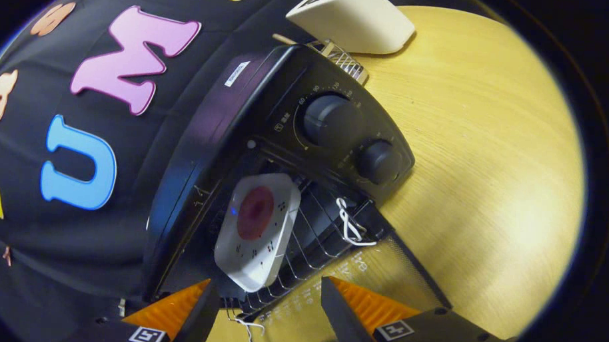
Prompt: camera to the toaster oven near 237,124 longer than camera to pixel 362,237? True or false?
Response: false

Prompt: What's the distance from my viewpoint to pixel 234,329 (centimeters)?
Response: It's 28.5 cm away.

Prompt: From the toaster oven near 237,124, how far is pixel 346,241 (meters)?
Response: Just about 0.141 m.

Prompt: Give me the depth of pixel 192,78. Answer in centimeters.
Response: About 52.1 cm from the camera.

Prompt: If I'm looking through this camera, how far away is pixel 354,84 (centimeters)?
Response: About 12.5 cm.

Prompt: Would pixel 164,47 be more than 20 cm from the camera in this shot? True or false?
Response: true

